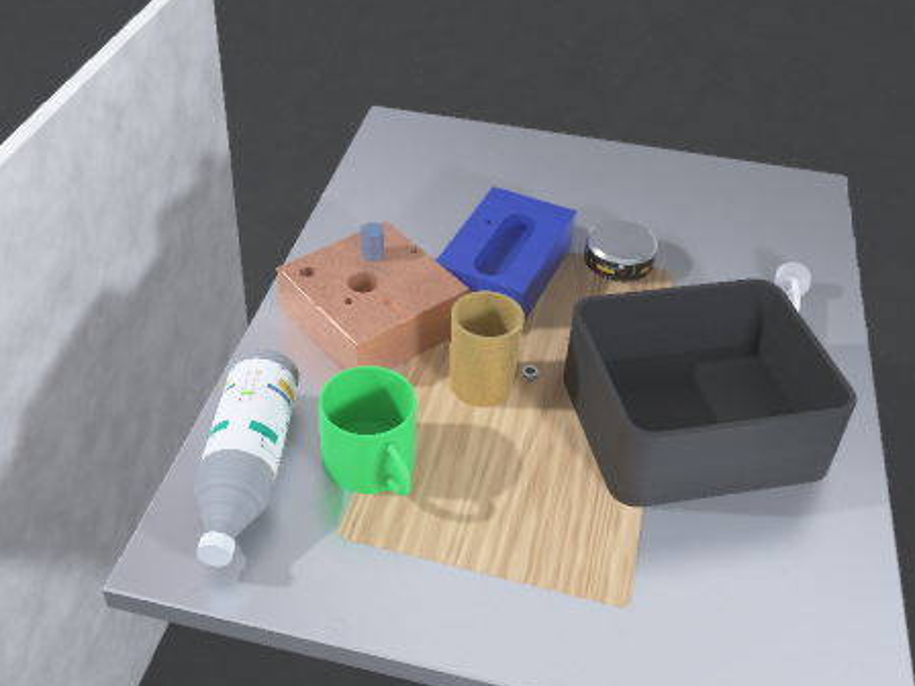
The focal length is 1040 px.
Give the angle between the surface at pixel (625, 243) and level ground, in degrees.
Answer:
approx. 0 deg
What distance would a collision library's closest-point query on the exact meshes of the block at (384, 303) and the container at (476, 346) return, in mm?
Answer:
approx. 40mm
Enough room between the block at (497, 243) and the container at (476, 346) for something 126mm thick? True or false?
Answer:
false
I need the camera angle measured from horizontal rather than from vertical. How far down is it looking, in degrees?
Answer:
approx. 43 deg
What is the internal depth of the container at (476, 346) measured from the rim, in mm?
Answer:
approx. 94mm
